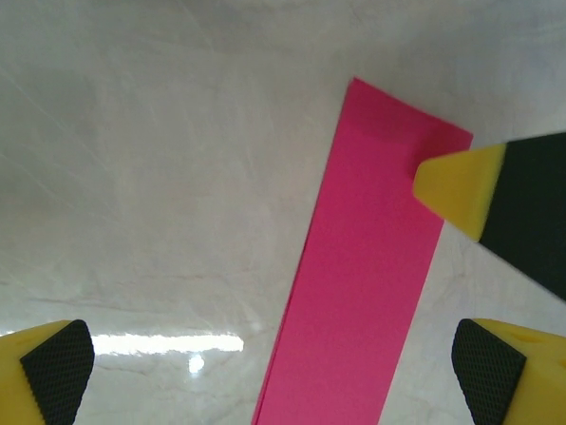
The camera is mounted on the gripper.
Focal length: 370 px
How far ahead of the fingertips, in the direction they point, is the magenta-pink paper @ 371,241? 10.3 cm
side-to-side offset of the magenta-pink paper @ 371,241 from fingertips right by 5.6 cm
